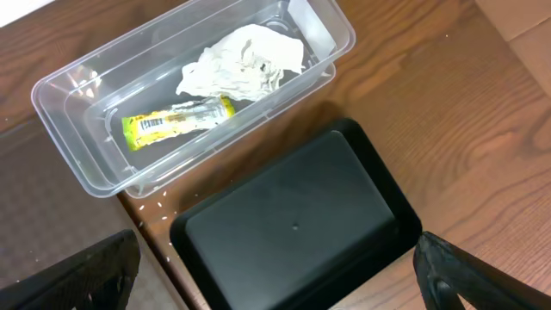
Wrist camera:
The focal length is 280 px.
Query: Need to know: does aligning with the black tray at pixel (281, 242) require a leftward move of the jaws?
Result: No.
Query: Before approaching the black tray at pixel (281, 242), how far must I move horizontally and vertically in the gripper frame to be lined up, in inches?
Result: Right: 0.4 in / down: 7.4 in.
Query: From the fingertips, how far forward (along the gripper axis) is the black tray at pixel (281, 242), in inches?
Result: 8.5 in.
